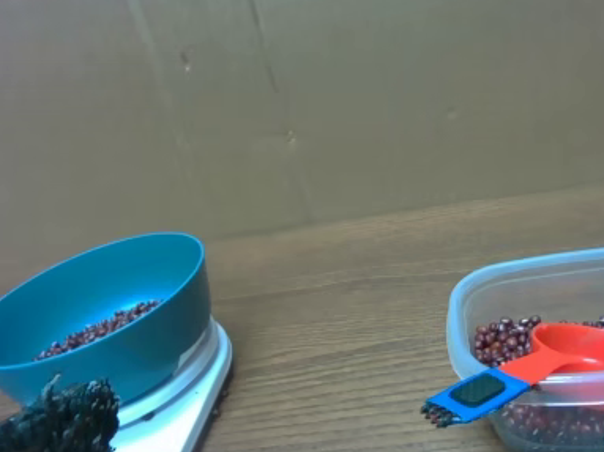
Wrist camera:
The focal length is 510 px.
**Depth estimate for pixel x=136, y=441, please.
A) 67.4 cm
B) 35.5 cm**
B

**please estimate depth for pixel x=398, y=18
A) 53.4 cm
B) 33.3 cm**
A

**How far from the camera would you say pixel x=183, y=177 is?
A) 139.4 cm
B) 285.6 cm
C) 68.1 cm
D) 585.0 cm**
C

